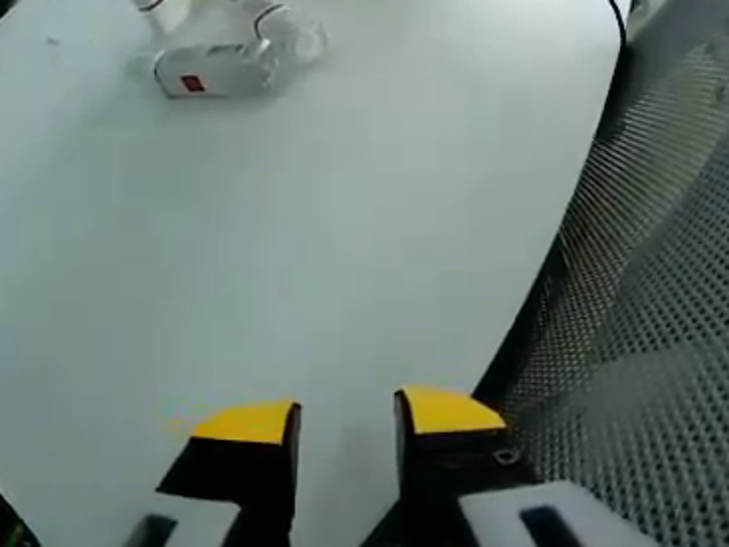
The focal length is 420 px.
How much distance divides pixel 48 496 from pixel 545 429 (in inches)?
9.40

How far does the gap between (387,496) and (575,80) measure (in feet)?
0.769

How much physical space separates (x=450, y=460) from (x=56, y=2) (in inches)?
32.13

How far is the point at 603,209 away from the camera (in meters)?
0.178

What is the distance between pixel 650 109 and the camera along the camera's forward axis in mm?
177

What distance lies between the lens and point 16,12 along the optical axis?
525 mm

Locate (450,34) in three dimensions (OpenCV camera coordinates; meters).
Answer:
(0.058, -0.152, 0.235)

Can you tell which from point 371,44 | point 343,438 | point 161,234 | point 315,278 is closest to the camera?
point 343,438

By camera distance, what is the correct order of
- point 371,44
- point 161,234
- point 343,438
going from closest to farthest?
point 343,438, point 161,234, point 371,44

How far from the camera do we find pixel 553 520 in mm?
58

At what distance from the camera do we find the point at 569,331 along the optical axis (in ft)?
0.518

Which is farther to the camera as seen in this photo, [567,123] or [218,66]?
[218,66]

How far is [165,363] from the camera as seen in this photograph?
0.571 feet

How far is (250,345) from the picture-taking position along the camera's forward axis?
172 mm

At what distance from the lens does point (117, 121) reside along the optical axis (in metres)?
0.253

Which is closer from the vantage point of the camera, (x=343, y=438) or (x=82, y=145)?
(x=343, y=438)

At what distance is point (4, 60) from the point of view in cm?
40.0

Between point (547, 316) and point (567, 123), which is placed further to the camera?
point (567, 123)

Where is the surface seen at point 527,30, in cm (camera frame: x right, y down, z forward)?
(11.2, -15.5, 22.8)

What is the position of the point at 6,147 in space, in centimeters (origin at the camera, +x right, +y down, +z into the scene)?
(-34.8, -10.4, 28.1)

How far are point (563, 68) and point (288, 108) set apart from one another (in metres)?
0.170

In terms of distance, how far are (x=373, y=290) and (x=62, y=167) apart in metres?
0.252

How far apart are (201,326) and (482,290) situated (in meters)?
0.123
